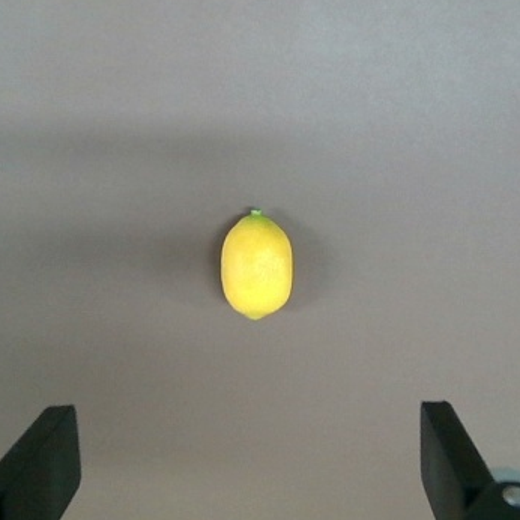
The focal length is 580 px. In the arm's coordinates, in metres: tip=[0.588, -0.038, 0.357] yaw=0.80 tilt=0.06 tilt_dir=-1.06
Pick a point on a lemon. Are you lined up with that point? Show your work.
Lemon: pixel (256, 265)
Where the gripper would land: (279, 197)
Error right in the picture ≈ -0.018 m
Error up in the picture ≈ -0.046 m
Picture right, in the arm's axes = (cos(yaw), sin(yaw)) = (cos(0.80), sin(0.80)) = (0.697, 0.717)
Picture up, in the arm's axes = (-sin(yaw), cos(yaw)) = (-0.717, 0.697)
Move = error right · picture right + error up · picture up = -0.018 · (0.697, 0.717) + (-0.046) · (-0.717, 0.697) = (0.020, -0.045) m
Target = tip + move = (0.588, -0.038) + (0.020, -0.045) = (0.608, -0.083) m
Distance to move = √(0.020² + (-0.045)²) = 0.049 m
Lined up (within 0.02 m)? 0.049 ≥ 0.02, so no
